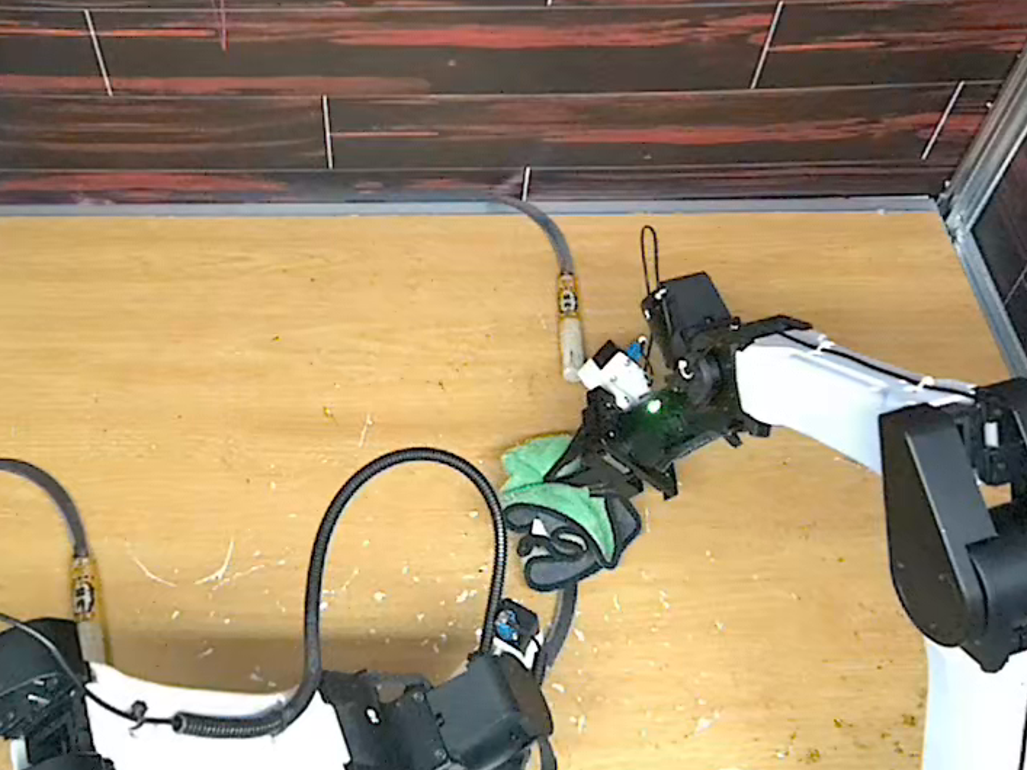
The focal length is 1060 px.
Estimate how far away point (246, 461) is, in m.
1.02
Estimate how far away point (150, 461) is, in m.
1.02
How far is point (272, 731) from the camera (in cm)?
55.5
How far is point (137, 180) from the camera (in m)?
1.23
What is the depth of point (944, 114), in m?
1.16
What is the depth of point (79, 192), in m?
1.25
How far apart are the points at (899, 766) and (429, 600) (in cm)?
39.5
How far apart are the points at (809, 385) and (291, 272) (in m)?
0.63
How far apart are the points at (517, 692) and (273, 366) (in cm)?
51.3
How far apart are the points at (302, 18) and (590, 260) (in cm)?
40.8
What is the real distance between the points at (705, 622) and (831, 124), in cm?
57.5
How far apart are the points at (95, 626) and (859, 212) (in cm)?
93.2
